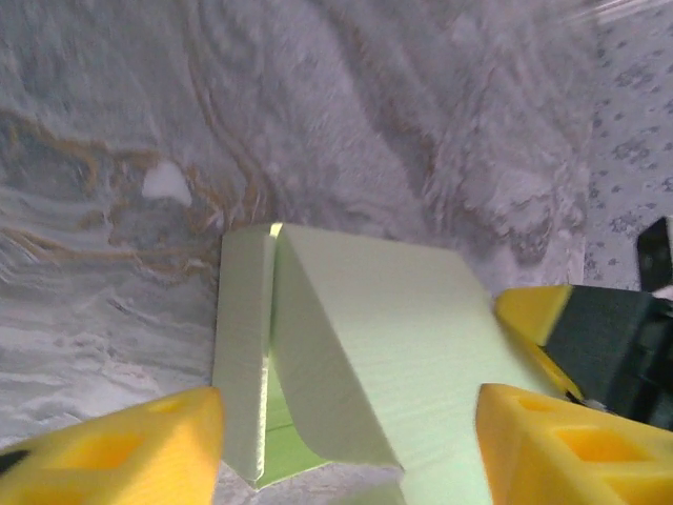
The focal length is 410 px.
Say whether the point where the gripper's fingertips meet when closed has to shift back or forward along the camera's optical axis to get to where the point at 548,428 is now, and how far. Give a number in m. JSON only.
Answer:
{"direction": "back", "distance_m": 0.025}

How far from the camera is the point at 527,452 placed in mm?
68

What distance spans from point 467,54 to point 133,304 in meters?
0.322

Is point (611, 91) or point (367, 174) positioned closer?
point (367, 174)

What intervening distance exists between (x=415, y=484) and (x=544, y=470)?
6.4cm

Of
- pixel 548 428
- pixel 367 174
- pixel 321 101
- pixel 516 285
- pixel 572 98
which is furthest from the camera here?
pixel 572 98

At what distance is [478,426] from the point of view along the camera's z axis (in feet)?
0.300

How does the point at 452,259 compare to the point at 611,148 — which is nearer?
the point at 452,259

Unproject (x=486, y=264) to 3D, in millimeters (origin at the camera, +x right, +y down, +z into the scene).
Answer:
(133, 11, 380)

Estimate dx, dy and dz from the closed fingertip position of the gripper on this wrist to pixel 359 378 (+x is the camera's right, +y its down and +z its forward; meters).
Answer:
(0.004, 0.005, 0.041)

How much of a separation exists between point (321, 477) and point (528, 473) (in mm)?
208

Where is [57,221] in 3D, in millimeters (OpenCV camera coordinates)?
(-105, -12, 151)

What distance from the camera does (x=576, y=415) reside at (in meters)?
0.072

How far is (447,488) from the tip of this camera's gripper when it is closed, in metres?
0.056

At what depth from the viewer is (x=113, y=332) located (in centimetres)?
16.5

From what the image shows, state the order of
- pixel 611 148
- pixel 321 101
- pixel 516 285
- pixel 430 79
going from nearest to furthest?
1. pixel 321 101
2. pixel 430 79
3. pixel 516 285
4. pixel 611 148

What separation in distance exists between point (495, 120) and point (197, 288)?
0.319 m

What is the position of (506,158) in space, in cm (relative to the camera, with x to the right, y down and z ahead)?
(16.1, -9.3, 40.2)

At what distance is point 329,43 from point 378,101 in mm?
49

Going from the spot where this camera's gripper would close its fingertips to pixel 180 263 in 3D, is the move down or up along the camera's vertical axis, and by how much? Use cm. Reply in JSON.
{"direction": "up", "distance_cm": 3.0}

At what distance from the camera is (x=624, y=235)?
0.634m

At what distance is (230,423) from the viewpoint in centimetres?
17.8

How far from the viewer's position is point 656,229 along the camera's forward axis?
0.245 metres

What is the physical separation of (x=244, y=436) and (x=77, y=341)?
0.075 meters

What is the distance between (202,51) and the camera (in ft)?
0.614

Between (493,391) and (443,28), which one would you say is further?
(443,28)

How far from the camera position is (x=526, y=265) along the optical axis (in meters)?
0.442
